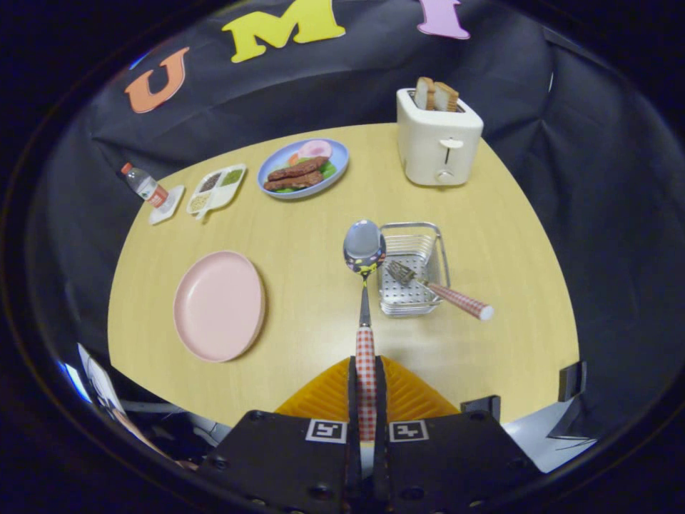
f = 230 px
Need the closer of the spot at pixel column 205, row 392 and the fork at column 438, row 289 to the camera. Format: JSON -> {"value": "fork at column 438, row 289"}
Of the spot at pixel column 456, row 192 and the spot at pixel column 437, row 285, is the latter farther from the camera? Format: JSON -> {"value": false}
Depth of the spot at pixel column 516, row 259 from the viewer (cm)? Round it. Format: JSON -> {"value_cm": 30}
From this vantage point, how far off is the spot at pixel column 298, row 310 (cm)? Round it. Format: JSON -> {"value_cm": 33}
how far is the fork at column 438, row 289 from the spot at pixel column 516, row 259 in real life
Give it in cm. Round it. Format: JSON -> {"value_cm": 21}
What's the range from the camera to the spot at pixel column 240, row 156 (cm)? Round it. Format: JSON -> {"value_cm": 58}
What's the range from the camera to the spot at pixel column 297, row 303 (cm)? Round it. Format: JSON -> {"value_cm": 34}
